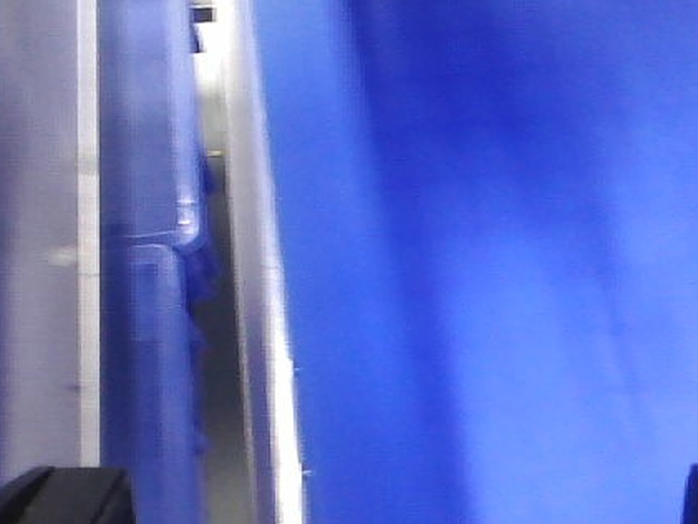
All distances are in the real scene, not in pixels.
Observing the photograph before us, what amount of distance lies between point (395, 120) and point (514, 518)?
0.513 feet

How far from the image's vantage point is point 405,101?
326 mm

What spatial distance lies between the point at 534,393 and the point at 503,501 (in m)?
0.04

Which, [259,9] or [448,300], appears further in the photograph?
[448,300]

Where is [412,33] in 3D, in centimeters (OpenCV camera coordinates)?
(2.6, -9.4, 34.0)

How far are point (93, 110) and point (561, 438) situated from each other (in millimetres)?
203

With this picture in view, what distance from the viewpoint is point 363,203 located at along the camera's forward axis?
0.17 m

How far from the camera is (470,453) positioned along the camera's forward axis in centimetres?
26.7

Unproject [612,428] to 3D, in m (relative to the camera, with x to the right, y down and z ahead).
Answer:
(0.088, 0.055, 0.267)

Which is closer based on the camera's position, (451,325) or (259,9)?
(259,9)

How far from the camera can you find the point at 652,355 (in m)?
0.28

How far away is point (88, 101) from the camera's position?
0.31m

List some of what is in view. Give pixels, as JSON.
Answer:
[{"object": "metal strip", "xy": [272, 415]}]

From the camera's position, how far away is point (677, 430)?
26.7 cm

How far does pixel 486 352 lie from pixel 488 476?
4.3 cm

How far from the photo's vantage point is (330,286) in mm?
163

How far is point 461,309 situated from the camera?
0.945 feet
